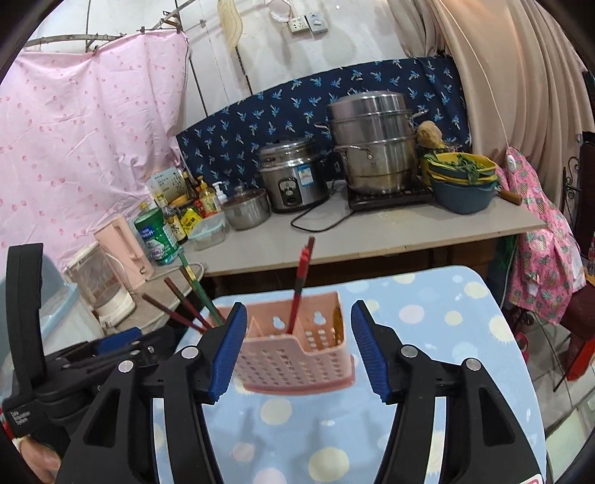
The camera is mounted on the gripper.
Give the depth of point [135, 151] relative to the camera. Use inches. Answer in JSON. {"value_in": 30.9}
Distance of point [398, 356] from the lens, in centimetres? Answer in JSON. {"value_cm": 7.3}
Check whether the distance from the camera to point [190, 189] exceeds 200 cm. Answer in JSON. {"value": false}
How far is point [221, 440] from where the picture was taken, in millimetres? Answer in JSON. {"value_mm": 247}
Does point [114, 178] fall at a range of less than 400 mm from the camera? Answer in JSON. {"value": false}
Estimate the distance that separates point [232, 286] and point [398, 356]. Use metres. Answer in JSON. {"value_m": 0.706}
